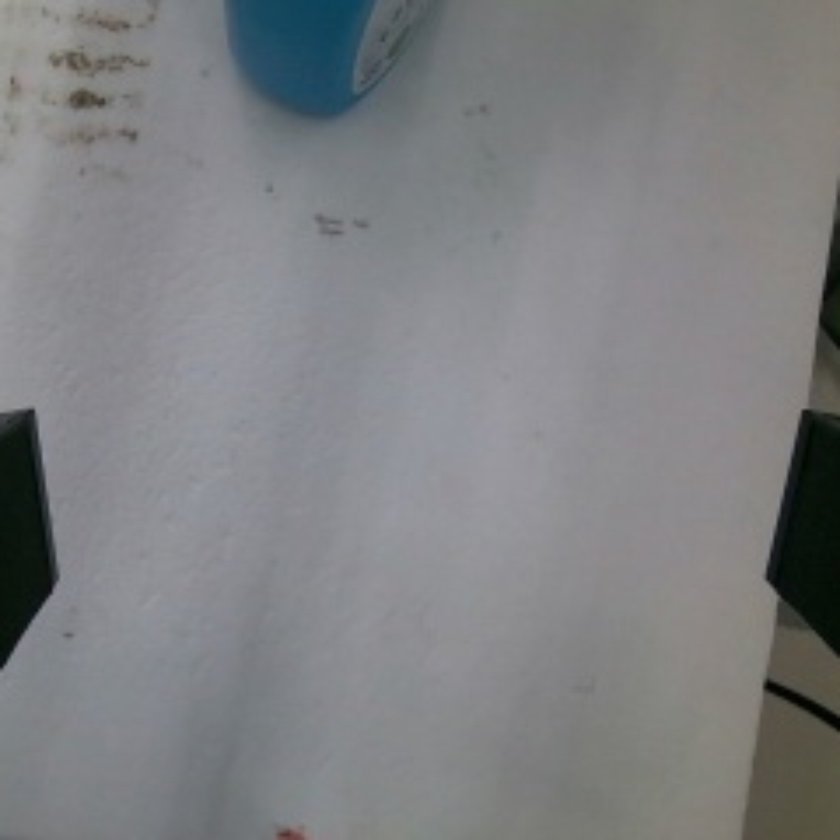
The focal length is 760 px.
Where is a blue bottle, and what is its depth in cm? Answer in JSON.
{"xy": [313, 47], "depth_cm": 18.7}
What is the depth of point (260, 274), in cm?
22.9
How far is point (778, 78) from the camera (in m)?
0.24
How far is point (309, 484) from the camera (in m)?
0.23
